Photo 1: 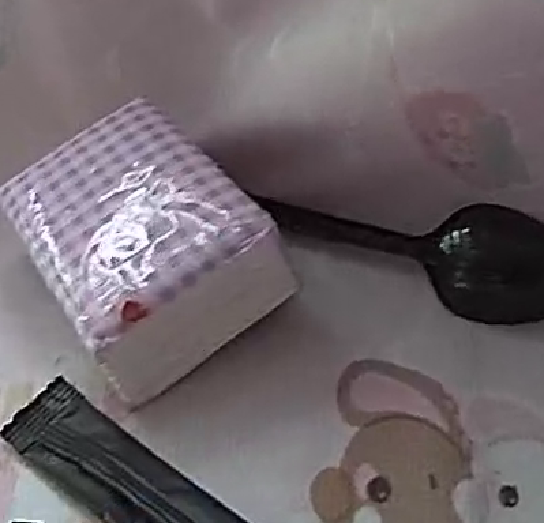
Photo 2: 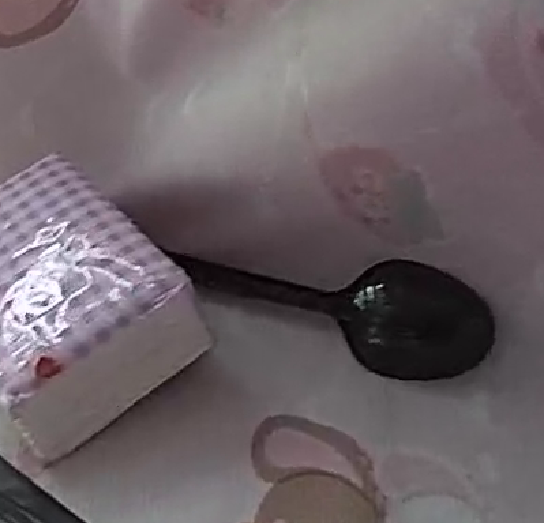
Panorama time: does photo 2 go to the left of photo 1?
no
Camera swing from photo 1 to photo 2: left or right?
right
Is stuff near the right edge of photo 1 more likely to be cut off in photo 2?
no
